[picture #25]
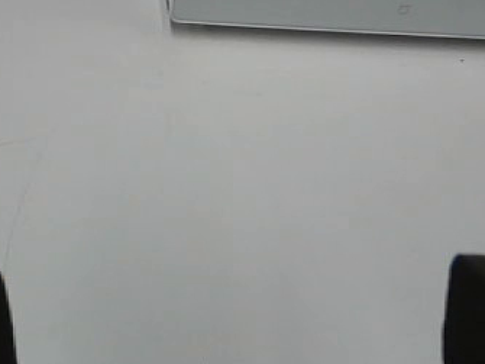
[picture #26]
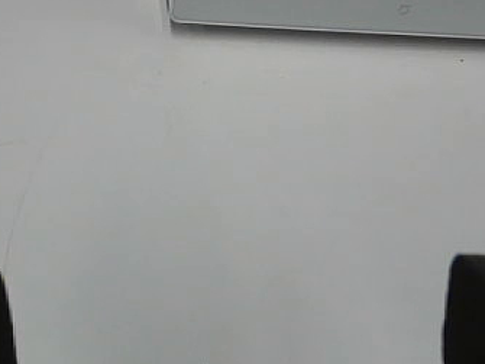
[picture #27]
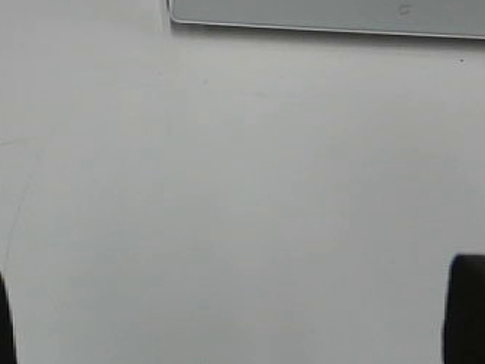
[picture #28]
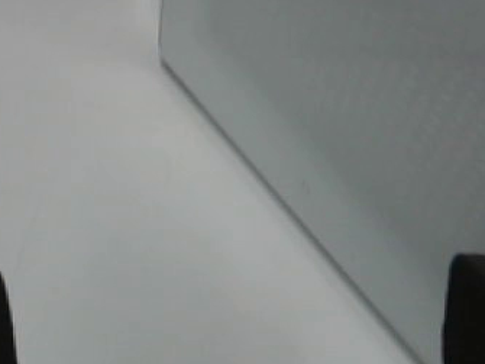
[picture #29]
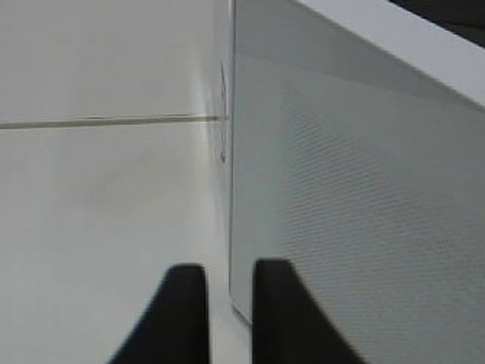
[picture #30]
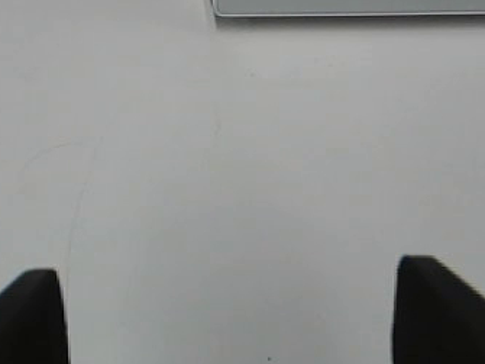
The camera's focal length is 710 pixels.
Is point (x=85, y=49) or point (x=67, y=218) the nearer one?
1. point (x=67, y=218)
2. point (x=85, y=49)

1

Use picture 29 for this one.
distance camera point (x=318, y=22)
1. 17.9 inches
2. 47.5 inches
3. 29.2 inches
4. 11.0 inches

4

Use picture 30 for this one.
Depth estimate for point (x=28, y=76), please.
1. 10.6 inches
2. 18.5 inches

2

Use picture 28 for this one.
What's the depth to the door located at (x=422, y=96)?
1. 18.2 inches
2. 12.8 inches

2

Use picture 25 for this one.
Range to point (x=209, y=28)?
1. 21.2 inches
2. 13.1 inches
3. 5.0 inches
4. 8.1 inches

1

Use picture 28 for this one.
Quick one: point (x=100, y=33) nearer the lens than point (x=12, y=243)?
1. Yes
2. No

2

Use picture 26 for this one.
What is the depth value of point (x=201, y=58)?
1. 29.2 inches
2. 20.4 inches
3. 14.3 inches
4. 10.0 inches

2

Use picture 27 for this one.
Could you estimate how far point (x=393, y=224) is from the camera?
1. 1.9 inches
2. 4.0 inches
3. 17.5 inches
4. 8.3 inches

3

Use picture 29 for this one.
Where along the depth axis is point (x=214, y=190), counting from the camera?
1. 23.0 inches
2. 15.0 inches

1

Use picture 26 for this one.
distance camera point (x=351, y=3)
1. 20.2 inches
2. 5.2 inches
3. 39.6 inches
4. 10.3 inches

1

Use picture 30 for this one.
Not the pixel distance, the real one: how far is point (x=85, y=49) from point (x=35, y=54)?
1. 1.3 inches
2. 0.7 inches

1

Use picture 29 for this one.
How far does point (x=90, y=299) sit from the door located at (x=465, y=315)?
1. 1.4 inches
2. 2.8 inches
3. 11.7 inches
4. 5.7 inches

3

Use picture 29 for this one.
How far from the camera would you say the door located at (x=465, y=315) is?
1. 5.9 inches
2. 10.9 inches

2

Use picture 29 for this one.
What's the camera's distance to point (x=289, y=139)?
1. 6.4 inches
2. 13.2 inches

2

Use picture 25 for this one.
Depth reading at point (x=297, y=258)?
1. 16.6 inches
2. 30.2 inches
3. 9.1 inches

1

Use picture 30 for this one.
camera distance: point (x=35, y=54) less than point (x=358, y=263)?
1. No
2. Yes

1

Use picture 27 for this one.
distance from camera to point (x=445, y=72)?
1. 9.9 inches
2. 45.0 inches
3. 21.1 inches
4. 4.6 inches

3

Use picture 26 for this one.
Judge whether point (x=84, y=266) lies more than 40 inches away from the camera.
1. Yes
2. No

2

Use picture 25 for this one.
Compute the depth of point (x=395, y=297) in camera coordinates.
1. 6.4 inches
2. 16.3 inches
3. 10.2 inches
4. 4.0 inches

2

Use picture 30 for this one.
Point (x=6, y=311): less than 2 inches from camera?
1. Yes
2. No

2

